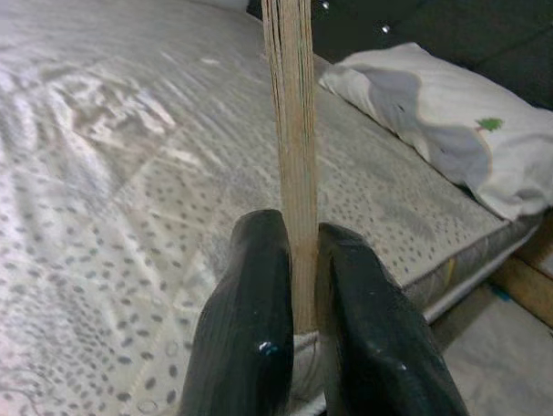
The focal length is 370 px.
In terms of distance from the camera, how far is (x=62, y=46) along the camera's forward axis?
621 millimetres

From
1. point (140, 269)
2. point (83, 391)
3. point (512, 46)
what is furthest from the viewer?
point (512, 46)

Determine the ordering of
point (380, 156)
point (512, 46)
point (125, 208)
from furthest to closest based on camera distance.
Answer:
point (512, 46)
point (380, 156)
point (125, 208)

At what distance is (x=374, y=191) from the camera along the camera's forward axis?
594 mm

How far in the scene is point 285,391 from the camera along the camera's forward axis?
6.3cm

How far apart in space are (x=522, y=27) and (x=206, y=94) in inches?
32.97

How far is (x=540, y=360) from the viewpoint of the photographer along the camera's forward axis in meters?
1.036

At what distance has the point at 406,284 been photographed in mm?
432

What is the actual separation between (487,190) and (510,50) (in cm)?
49.5

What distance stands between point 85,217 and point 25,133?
0.152 metres

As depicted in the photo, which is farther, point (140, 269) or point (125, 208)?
point (125, 208)

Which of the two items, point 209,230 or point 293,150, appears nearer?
point 293,150

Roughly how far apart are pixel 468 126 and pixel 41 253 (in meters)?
0.775

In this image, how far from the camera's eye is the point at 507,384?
3.016 ft

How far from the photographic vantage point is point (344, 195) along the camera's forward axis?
54.2 centimetres

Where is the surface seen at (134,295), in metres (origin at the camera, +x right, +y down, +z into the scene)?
(-0.110, 0.068, 0.286)

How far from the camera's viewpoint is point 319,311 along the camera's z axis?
0.083 m

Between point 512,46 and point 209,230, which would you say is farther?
point 512,46

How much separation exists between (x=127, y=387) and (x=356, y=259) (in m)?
0.218

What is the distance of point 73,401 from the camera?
8.54 inches

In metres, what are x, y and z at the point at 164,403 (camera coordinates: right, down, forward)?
(-0.071, 0.123, 0.232)

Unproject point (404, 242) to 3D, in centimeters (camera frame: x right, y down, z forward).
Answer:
(17.2, 4.6, 49.8)

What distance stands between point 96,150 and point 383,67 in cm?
73.8
